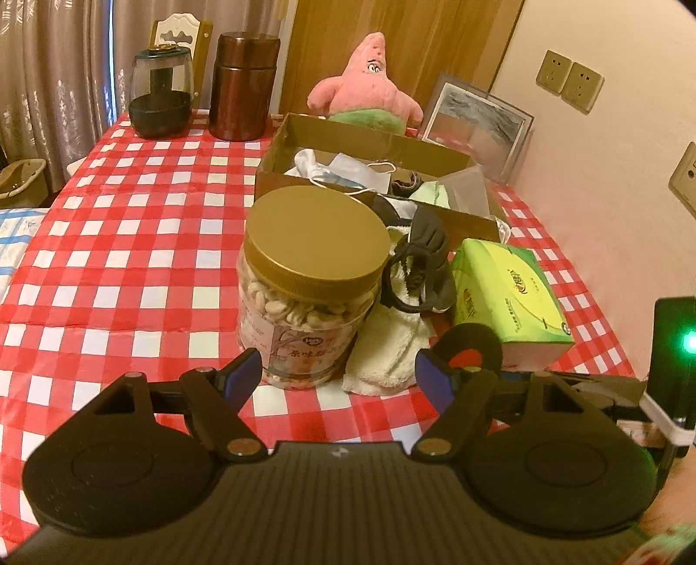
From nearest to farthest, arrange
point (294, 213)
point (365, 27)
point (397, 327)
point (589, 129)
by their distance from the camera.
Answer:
point (294, 213) < point (397, 327) < point (589, 129) < point (365, 27)

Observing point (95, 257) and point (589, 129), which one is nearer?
point (95, 257)

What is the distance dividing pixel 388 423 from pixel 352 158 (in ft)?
1.319

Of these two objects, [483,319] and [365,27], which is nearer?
[483,319]

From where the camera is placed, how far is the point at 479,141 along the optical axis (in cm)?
59.5

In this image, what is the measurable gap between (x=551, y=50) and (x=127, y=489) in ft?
2.712

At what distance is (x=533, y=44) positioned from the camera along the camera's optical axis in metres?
0.497

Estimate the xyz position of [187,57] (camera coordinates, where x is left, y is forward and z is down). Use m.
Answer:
(0.262, 0.421, -0.377)

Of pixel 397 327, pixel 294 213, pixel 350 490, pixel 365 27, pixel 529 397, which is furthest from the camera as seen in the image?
pixel 365 27

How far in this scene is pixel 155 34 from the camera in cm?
84.6

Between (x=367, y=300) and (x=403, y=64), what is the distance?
2.098ft

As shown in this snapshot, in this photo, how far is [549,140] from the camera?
522mm

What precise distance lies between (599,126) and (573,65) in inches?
5.70

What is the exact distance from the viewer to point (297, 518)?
0.041m

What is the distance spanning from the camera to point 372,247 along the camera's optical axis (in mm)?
199

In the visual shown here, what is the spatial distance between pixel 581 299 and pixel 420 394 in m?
0.367

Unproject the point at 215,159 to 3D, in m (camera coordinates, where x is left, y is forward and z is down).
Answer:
(0.199, 0.473, -0.187)

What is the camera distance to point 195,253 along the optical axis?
0.335 metres

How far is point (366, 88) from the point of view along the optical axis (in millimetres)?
512

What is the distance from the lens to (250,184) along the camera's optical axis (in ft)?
1.470

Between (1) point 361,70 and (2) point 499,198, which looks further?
(2) point 499,198

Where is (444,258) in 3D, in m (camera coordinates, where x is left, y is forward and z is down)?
(-0.096, 0.285, -0.015)

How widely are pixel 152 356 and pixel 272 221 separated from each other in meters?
0.169
